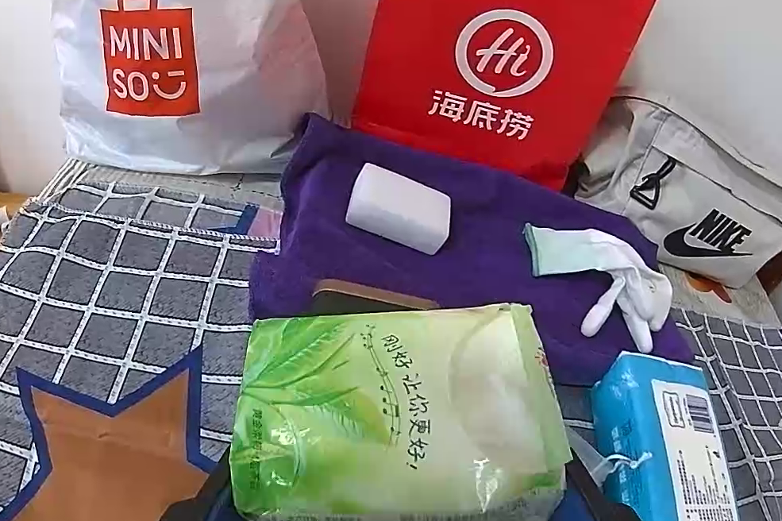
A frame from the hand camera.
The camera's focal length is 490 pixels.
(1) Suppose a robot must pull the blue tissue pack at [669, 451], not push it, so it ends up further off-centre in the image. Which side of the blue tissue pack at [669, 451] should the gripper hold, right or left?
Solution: right
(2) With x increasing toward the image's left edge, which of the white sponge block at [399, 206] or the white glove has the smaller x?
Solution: the white glove
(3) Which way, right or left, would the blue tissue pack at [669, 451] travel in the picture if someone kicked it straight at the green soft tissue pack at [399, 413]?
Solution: left
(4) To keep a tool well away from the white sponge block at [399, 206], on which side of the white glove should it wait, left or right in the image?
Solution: right
